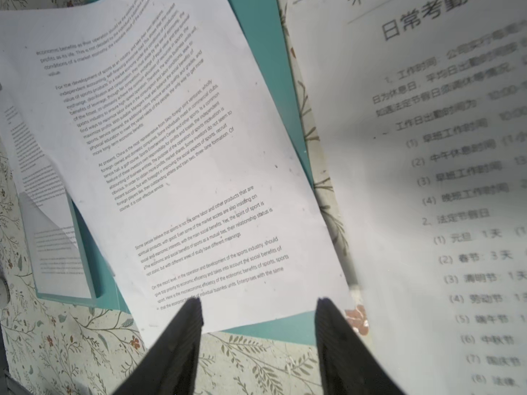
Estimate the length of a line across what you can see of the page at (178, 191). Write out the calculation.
True span ≈ 30.8 cm
Edge pixels: (95, 3), (238, 325)
Apparent span = √((238 - 95)² + (325 - 3)²) = 352 px
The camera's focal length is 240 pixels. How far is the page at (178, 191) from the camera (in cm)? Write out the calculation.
Depth = focal length · true span / apparent span = 240 · 30.8 / 352 = 21.0 cm
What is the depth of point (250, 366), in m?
0.197
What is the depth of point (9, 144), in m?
0.389
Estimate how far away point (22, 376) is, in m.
0.485
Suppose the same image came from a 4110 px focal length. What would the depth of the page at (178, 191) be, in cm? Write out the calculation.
Depth = focal length · true span / apparent span = 4110 · 30.8 / 352 = 359.6 cm
